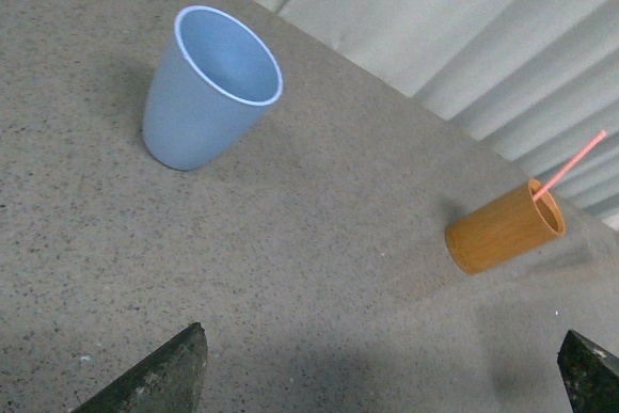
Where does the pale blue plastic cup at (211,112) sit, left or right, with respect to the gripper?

Left.

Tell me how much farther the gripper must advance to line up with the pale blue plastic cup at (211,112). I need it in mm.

Approx. 212mm.

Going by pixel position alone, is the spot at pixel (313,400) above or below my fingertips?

Below.

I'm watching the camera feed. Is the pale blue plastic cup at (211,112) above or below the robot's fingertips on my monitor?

Above.

